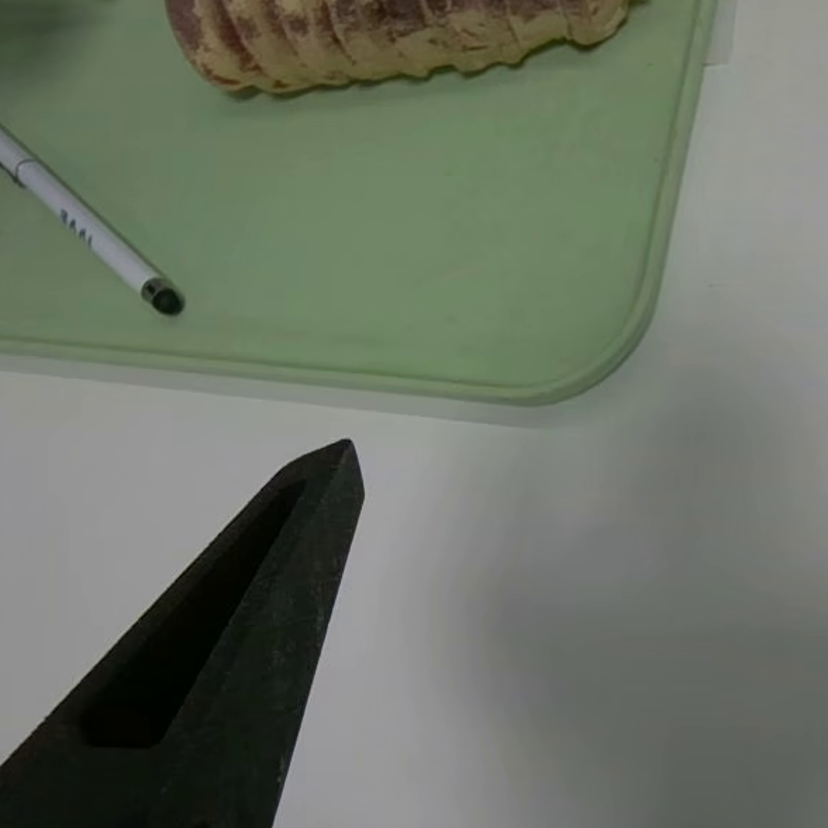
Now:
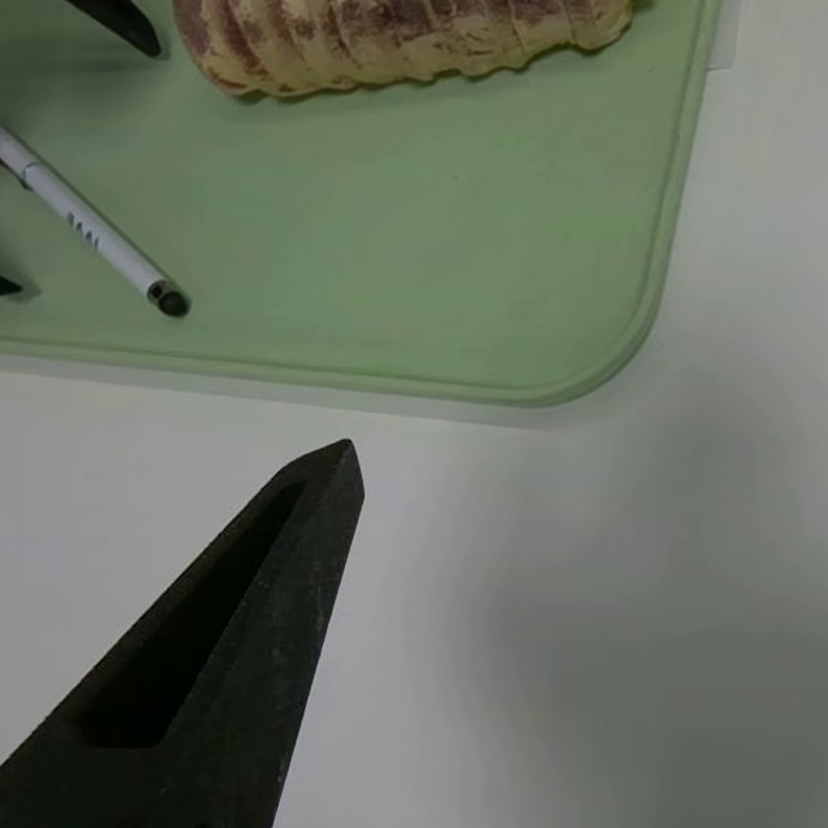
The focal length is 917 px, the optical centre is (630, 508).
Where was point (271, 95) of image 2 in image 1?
[265, 90]
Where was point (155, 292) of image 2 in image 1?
[149, 289]
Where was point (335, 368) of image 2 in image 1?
[331, 366]
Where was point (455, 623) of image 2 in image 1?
[452, 622]
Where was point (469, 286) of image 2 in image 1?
[465, 283]
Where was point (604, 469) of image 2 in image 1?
[601, 468]
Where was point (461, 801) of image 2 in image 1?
[458, 801]
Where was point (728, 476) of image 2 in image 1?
[726, 475]
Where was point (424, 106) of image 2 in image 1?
[419, 102]
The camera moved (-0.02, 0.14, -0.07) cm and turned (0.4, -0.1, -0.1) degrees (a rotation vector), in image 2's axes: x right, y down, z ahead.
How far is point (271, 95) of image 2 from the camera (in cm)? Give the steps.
Match in image 1: (265, 90)
Lens distortion: small
Without the rotation = (265, 90) rotated by (-0.4, 0.1, 0.1) degrees = (269, 97)
Shift in x = 269 - 271 = -2 px, too small to triangulate
Depth: about 29.3 cm
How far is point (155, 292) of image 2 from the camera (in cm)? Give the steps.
Match in image 1: (149, 289)
Lens distortion: small
Without the rotation = (149, 289) rotated by (-0.4, 0.1, 0.1) degrees = (152, 295)
Shift in x = 152 - 155 = -3 px, too small to triangulate
Depth: about 28.6 cm
